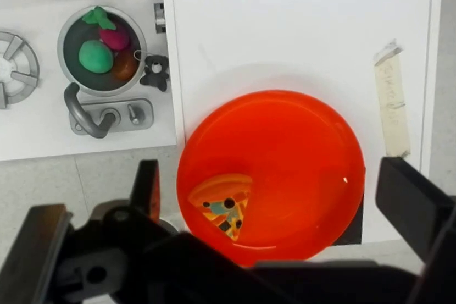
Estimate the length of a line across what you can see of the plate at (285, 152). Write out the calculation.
Real size ~ 18.2 cm
Opposite edges: (176, 187), (364, 166)
Size in pixels = sqrt((364 - 176)**2 + (187 - 166)**2) = 189 px
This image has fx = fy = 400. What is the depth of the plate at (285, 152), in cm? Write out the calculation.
Distance = focal length * real size / size in pixels = 400 * 18.2 / 189 = 38.5 cm
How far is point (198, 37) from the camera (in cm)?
37.5
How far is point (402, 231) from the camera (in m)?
0.145
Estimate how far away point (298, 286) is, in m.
0.088
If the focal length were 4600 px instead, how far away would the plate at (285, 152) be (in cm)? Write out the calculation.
Distance = focal length * real size / size in pixels = 4600 * 18.2 / 189 = 443.0 cm
